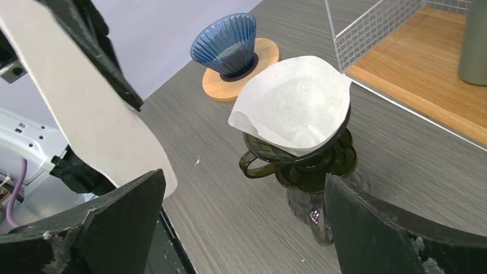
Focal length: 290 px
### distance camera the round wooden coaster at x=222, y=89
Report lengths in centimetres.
It's about 39.3cm away.

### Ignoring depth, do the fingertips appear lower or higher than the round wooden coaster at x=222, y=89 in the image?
In the image, the fingertips appear lower than the round wooden coaster at x=222, y=89.

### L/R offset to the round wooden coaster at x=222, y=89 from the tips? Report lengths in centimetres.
Best guess: 3.3cm left.

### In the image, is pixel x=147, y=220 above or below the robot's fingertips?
Pixel x=147, y=220 appears below the robot's fingertips in the image.

